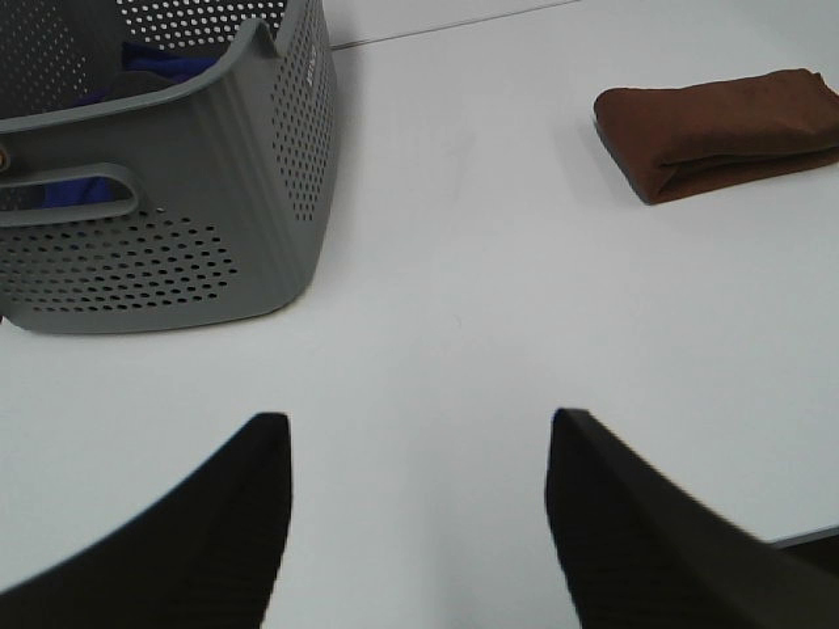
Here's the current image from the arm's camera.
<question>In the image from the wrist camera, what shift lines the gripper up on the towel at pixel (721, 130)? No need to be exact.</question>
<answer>23cm to the right; 1cm up</answer>
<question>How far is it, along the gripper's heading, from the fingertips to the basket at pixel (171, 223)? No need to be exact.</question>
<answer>27cm</answer>
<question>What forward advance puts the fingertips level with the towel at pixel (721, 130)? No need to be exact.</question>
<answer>38cm</answer>
